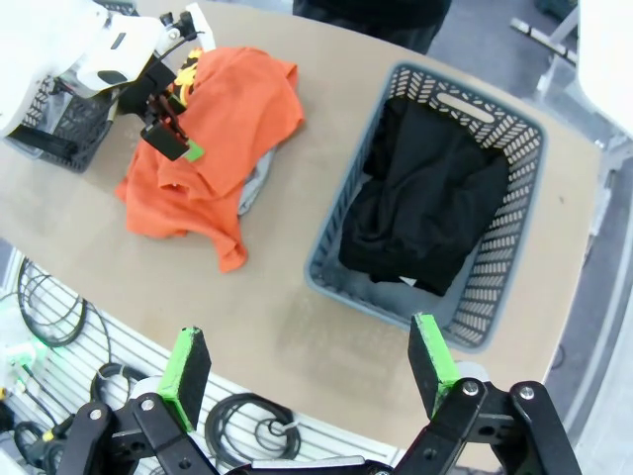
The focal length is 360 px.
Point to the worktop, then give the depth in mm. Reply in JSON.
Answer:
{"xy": [298, 297], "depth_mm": 499}

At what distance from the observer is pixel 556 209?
49.1 centimetres

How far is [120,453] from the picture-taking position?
0.266 feet

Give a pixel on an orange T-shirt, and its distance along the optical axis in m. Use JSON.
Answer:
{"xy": [232, 109], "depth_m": 0.459}

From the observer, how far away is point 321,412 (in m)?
0.48

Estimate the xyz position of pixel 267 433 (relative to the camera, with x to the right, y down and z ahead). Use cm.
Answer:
(-9.2, 34.6, 60.9)

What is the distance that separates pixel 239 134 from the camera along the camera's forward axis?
1.512 ft

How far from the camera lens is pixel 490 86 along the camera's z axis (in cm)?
51.7

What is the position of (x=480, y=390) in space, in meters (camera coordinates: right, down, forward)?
(0.044, 0.039, 0.086)

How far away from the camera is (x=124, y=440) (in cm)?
8.0

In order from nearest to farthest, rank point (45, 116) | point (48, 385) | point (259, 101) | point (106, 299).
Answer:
point (259, 101) < point (106, 299) < point (45, 116) < point (48, 385)

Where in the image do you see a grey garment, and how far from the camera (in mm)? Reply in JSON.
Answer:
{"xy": [254, 185], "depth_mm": 492}

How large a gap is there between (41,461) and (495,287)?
3.428 feet

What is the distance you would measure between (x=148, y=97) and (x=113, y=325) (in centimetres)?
50.7

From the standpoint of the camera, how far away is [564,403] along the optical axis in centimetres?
124.6

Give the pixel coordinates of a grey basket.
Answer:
[330,236]

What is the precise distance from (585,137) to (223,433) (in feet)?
6.08

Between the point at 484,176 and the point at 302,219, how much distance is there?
0.26m

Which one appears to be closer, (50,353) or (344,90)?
(344,90)

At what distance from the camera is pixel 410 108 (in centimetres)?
41.3

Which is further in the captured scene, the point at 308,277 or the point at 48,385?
the point at 48,385
